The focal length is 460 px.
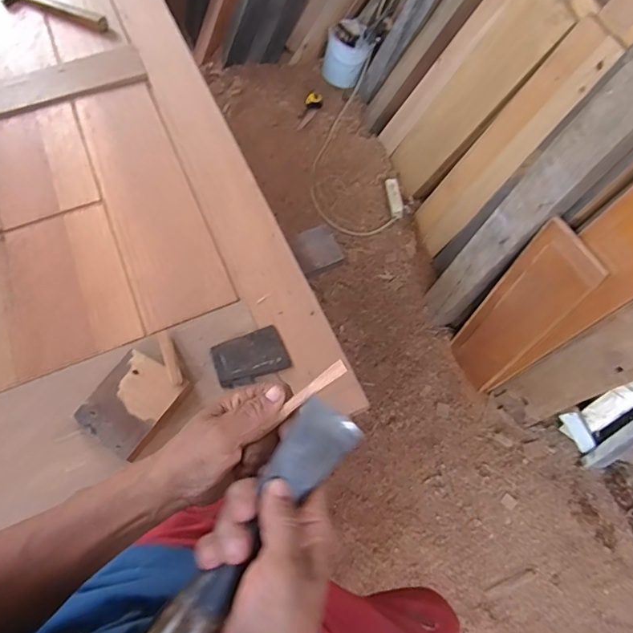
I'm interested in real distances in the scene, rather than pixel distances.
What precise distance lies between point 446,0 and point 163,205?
1.32 metres

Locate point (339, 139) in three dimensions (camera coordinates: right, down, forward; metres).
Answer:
(0.093, -0.713, 1.862)

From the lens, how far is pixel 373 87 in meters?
1.95

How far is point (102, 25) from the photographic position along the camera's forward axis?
1058 millimetres

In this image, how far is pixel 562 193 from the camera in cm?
99.9

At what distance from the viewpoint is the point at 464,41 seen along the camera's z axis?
4.837 ft

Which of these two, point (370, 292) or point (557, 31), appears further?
point (370, 292)

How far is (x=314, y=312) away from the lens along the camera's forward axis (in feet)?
2.44

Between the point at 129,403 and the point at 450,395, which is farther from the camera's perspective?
the point at 450,395

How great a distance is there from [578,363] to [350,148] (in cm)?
116.3

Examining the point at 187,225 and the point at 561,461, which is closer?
the point at 187,225

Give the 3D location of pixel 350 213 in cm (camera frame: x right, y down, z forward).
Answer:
(12.9, -38.7, 173.2)

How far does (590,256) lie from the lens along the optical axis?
3.322ft

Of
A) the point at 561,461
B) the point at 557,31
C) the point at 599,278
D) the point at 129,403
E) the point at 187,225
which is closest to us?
the point at 129,403

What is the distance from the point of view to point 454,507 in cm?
133.9

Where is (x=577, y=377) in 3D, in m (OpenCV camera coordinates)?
(0.671, 0.157, 1.192)

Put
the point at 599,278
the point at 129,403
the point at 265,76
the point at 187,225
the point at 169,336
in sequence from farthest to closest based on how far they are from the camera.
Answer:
1. the point at 265,76
2. the point at 599,278
3. the point at 187,225
4. the point at 169,336
5. the point at 129,403

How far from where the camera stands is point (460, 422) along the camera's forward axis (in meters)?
1.44

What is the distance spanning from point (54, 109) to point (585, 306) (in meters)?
1.23

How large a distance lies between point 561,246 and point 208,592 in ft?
3.41

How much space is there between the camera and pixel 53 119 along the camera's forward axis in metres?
0.94

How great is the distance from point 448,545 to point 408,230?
1048 mm

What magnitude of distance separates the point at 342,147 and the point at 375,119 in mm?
178
